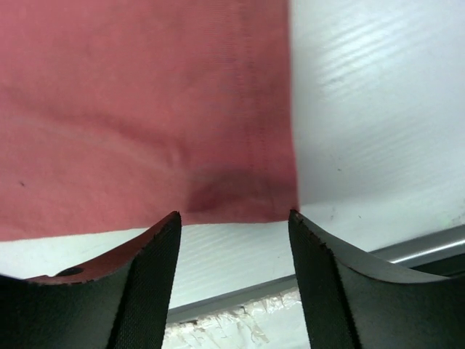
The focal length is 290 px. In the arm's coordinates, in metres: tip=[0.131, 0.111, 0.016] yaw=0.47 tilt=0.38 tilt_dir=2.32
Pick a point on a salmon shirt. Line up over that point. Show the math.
Salmon shirt: at (146, 109)
Where the gripper would land: (237, 201)
Offset right in the picture ≈ -0.044 m
Offset up in the picture ≈ 0.051 m
Picture right, in the arm's axes = (cos(yaw), sin(yaw)) = (cos(0.47), sin(0.47)) = (0.892, 0.453)
Picture up, in the arm's axes = (-sin(yaw), cos(yaw)) = (-0.453, 0.892)
Move = offset right · picture right + offset up · picture up = -0.044 · (0.892, 0.453) + 0.051 · (-0.453, 0.892) = (-0.062, 0.026) m
Target = tip + move = (0.131, 0.111) + (-0.062, 0.026) = (0.069, 0.137) m
Length of the move = √((-0.062)² + 0.026²) = 0.067 m
Lined up before the move (within 0.02 m)? 0.067 ≥ 0.02, so no
